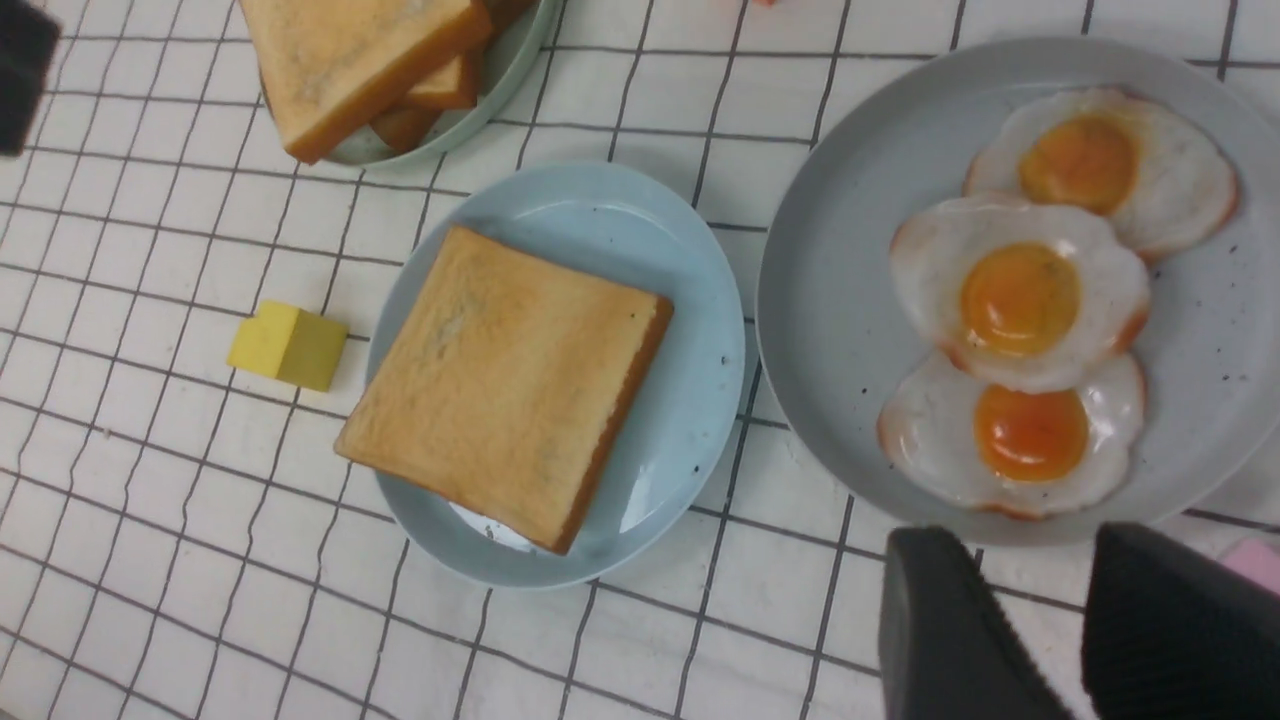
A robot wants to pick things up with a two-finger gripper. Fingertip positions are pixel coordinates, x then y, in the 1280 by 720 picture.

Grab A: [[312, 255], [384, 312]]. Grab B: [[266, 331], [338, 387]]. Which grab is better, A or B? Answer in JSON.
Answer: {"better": "B", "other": "misses"}

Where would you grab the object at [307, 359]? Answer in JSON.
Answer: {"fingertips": [[284, 413], [324, 289]]}

